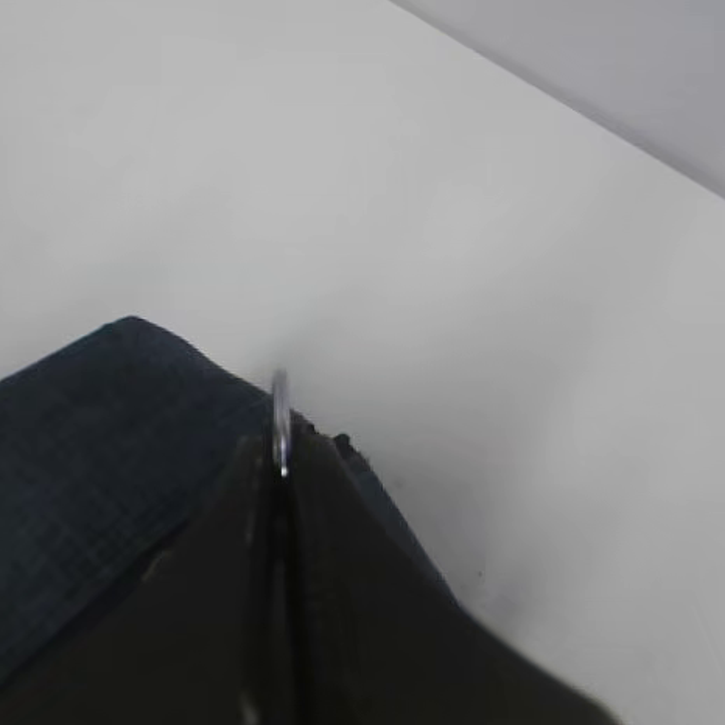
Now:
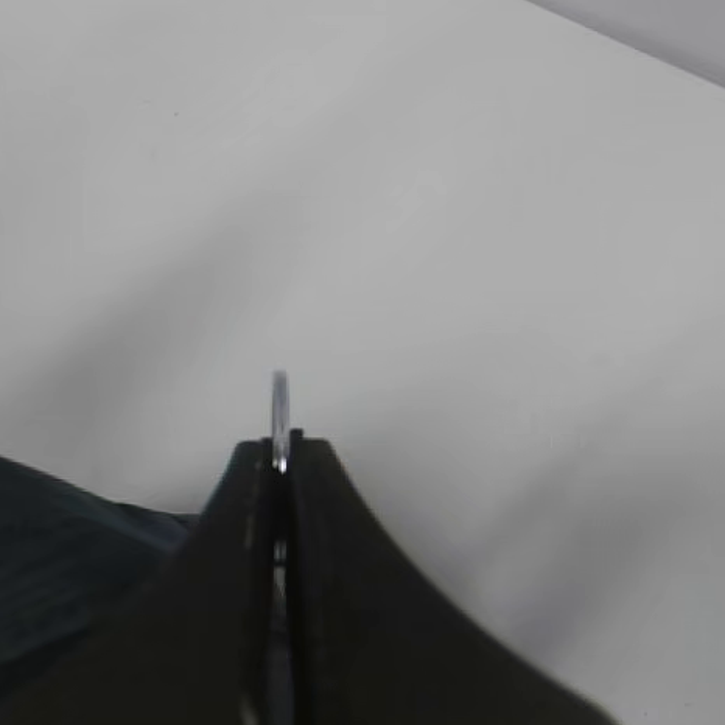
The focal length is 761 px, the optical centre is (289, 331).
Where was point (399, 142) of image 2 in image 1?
[321, 121]
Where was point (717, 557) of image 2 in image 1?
[590, 436]
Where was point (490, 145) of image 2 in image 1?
[396, 131]
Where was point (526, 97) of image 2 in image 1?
[418, 93]
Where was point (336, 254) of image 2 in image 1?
[283, 216]
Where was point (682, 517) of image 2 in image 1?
[565, 411]
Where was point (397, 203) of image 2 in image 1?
[328, 174]
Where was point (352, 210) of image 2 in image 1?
[290, 179]
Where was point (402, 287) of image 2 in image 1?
[343, 246]
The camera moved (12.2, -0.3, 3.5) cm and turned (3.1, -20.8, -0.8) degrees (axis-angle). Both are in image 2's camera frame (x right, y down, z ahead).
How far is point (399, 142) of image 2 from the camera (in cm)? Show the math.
Same point in image 1: (321, 121)
Lens distortion: small
Corrected for the turn = (321, 121) rotated by (-3.1, 20.8, 0.8) degrees = (616, 151)
Disparity in x = 616 - 399 = 217 px
Pixels from centre = 616 - 289 = 327 px
Depth = (focal length * move right - pixels from centre * move ahead) / disparity = (761 * 12.2 - 327 * 3.5) / 217 = (9284.2 - 1144.5) / 217 = 8139.7 / 217 = 37.5 cm
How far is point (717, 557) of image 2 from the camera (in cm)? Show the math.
Same point in image 1: (590, 436)
Lens distortion: small
Corrected for the turn = (590, 436) rotated by (-3.1, 20.8, 0.8) degrees = (987, 520)
Disparity in x = 987 - 717 = 270 px
Pixels from centre = 987 - 289 = 698 px
Depth = (focal length * move right - pixels from centre * move ahead) / disparity = (761 * 12.2 - 698 * 3.5) / 270 = (9284.2 - 2443) / 270 = 6841.2 / 270 = 25.3 cm
